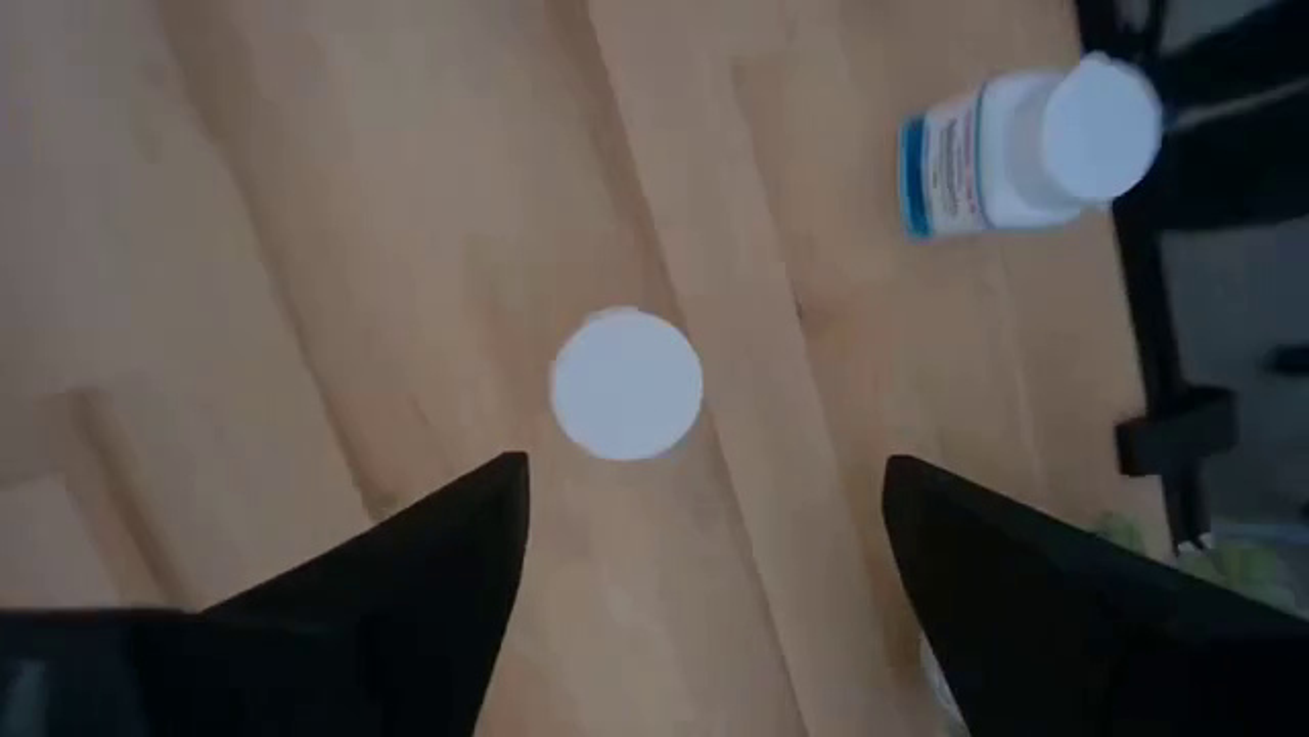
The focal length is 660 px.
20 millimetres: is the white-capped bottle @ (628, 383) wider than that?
Yes
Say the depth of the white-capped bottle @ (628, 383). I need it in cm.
About 19.6 centimetres
